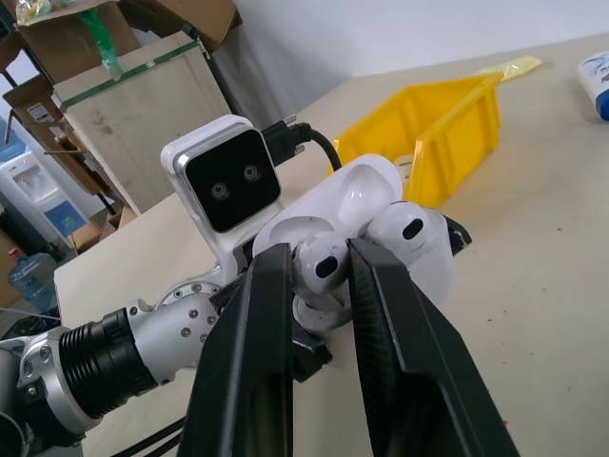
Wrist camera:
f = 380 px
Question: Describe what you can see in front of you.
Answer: Your black gripper fingers are at a pair of white earbuds and a white holder on a pale table, with another robot arm carrying a camera on the left and a yellow bin behind.

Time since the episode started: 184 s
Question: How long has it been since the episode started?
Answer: 184 seconds

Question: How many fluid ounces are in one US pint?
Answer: 16 fluid ounces

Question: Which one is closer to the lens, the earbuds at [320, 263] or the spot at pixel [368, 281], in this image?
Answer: The spot at pixel [368, 281].

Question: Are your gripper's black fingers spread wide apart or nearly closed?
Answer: They are nearly closed, with their tips close together.

